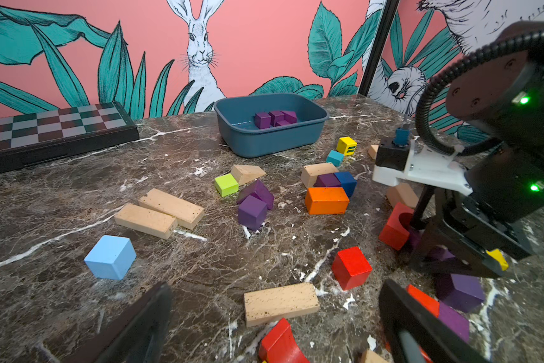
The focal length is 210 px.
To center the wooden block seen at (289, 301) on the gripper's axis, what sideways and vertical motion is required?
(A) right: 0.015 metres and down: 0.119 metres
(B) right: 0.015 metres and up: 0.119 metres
A
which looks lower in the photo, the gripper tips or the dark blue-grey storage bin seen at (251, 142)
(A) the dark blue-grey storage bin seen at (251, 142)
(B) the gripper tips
B
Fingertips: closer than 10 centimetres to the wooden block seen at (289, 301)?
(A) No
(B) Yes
A
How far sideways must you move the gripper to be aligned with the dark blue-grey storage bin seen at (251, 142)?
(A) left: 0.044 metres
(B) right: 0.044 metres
A
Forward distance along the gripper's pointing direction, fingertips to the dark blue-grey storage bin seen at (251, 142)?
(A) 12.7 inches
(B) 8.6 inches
A
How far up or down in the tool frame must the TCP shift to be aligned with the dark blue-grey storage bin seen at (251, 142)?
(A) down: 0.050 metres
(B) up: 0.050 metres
A
